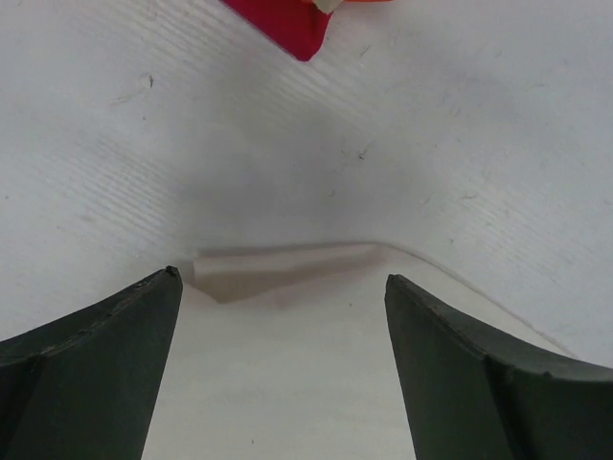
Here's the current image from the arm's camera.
Estimate the distance between the camera and the spot at pixel <491, 427>. [inches] Leave out the unit.
Answer:
2.8
Which of the spot at pixel <510, 397> and the spot at pixel <102, 438> is at the front, depth-wise?
Answer:
spot at pixel <510, 397>
the spot at pixel <421, 360> further than 1.8 inches from cam
Reply YES or NO.
Answer:
YES
The spot at pixel <421, 360> and the spot at pixel <235, 130>: distance, in inches? Leave out the unit.
Answer:
4.8
Quick one: depth of the spot at pixel <509, 192>, in inches? Leave out the unit.
Answer:
8.2
